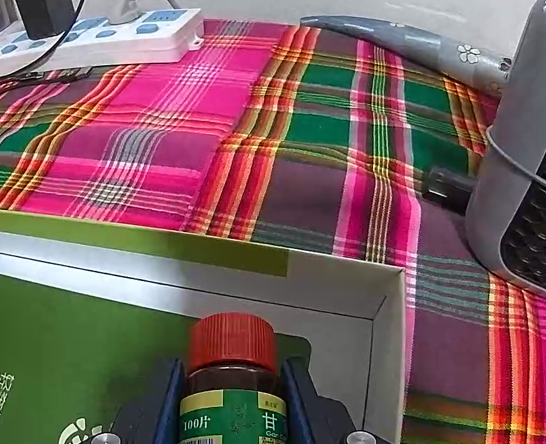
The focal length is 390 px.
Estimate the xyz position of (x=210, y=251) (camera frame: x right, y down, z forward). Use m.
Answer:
(-0.021, 0.010, 0.129)

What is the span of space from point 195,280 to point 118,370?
4.5cm

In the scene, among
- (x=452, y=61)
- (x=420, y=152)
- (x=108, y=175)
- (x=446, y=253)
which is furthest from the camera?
(x=452, y=61)

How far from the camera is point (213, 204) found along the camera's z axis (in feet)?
0.60

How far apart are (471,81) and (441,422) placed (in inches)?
10.34

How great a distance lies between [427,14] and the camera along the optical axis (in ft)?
1.37

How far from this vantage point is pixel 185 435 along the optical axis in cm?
8.6

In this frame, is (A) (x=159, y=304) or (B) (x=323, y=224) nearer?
(A) (x=159, y=304)

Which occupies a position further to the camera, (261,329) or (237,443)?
(261,329)

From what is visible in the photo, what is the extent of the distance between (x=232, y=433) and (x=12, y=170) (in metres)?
0.22

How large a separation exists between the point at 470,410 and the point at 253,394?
9.1 cm

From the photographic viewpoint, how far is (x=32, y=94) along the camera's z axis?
0.28 meters

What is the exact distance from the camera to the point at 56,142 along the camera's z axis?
8.35 inches

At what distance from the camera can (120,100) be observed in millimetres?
252

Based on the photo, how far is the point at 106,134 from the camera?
0.22 meters

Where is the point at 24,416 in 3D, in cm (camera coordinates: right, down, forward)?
(-9.4, 7.2, 11.0)

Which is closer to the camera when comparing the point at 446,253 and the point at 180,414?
the point at 180,414

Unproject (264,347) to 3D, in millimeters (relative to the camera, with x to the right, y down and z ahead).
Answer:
(-2, 36, 107)

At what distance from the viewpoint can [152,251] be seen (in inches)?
5.25

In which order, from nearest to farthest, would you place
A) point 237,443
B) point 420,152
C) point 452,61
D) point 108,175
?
point 237,443 → point 108,175 → point 420,152 → point 452,61

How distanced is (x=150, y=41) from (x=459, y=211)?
0.26m

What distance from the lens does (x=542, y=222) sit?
0.12 metres

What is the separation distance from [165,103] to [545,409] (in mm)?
278
